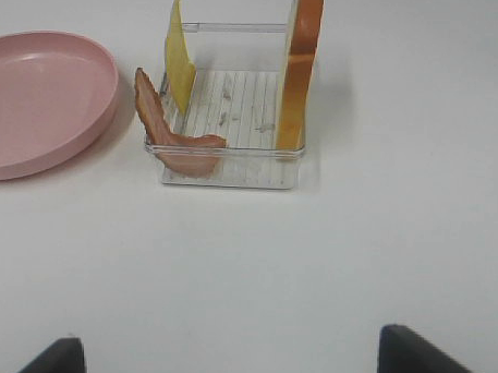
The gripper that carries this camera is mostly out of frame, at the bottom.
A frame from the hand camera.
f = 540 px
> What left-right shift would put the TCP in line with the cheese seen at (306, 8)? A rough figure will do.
That's 7 centimetres to the right.
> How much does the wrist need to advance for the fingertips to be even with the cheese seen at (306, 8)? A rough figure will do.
The cheese seen at (306, 8) is 34 centimetres ahead.
